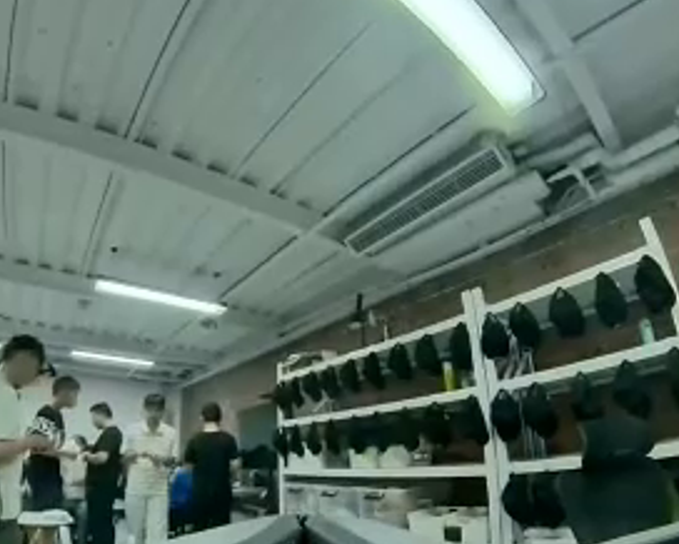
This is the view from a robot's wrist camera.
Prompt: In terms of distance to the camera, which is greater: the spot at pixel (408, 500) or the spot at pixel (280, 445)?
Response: The spot at pixel (280, 445)

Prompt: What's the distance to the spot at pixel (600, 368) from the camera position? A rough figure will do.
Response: 5 ft

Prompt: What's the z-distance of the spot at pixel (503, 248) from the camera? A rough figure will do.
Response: 10 ft

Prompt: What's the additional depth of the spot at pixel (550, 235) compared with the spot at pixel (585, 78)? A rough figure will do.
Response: 3 ft

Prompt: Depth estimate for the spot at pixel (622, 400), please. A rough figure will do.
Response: 5 ft

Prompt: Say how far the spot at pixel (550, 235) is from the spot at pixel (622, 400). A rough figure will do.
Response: 5 ft

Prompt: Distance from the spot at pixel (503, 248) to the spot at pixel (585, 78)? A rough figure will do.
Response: 5 ft

